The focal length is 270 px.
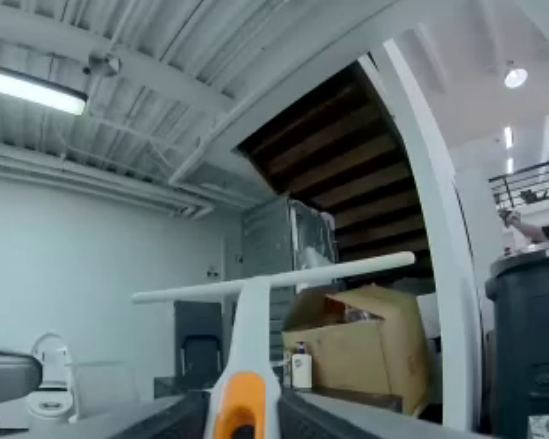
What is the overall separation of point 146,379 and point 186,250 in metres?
1.650

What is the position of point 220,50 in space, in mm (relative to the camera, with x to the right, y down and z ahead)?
(-348, -1203, 1745)

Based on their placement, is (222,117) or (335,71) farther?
(222,117)

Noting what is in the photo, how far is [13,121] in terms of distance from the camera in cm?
176.7

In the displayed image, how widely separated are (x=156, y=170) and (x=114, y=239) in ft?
3.157

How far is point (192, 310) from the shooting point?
2882mm

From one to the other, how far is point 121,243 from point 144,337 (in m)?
1.091

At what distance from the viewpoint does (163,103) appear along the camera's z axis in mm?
2105

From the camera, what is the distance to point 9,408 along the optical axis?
126.2cm

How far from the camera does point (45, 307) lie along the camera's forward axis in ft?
6.124

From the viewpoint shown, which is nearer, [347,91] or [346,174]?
[347,91]

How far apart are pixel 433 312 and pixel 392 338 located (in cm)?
67.0

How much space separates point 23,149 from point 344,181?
10.064 feet

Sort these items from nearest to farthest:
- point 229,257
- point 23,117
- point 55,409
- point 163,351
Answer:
point 55,409 → point 23,117 → point 163,351 → point 229,257

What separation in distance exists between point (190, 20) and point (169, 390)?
6.881 ft

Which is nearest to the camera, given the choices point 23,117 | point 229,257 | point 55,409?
point 55,409

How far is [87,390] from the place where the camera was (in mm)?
1112

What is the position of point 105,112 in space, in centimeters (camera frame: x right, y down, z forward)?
(-143.8, -99.3, 203.1)

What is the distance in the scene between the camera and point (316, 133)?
2.335 m

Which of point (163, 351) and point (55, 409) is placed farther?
point (163, 351)

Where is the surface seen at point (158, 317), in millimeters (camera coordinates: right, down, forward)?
(-1304, 1092, 2677)

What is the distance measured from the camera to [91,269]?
2330mm

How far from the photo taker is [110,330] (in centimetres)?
224.4
